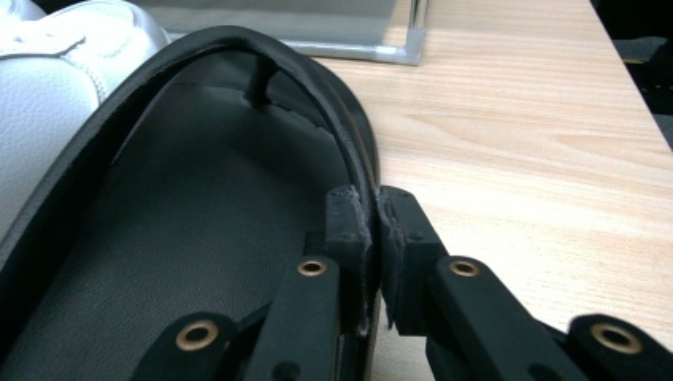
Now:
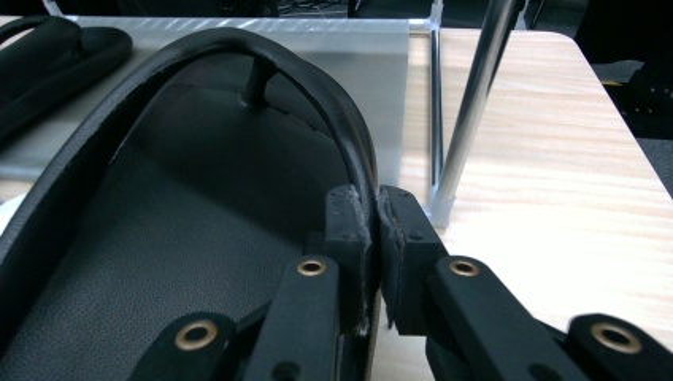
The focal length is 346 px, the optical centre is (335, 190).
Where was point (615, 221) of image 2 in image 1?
[564, 67]
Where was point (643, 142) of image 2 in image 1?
[662, 118]
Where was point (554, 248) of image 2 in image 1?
[508, 81]
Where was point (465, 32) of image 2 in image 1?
out of view
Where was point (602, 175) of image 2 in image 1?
[562, 41]
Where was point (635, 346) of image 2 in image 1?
on the gripper
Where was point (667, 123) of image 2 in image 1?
out of view
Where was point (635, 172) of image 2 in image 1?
[592, 39]
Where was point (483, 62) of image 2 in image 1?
out of view
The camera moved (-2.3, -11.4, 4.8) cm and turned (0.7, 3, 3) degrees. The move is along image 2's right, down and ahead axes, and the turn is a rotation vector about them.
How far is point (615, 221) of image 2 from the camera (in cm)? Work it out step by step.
Match in image 1: (564, 67)
Lens distortion: small
Corrected for the turn = (564, 67) rotated by (-0.7, -3, -3) degrees = (532, 65)
Parallax in y = 65 − 221 = -156 px
Pixels from centre = 65 − 190 = -125 px
Depth = (focal length × move down − pixels from centre × move ahead) ÷ parallax = (346 × (-11.4) − (-125) × 4.8) ÷ (-156) = (-3944.4 − (-600)) ÷ (-156) = -3344.4 ÷ (-156) = 21.4 cm
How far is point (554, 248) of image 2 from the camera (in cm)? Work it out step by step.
Match in image 1: (508, 81)
Lens distortion: small
Corrected for the turn = (508, 81) rotated by (-0.7, -3, -3) degrees = (480, 80)
Parallax in y = 80 − 248 = -168 px
Pixels from centre = 80 − 190 = -110 px
Depth = (focal length × move down − pixels from centre × move ahead) ÷ parallax = (346 × (-11.4) − (-110) × 4.8) ÷ (-168) = (-3944.4 − (-528)) ÷ (-168) = -3416.4 ÷ (-168) = 20.3 cm
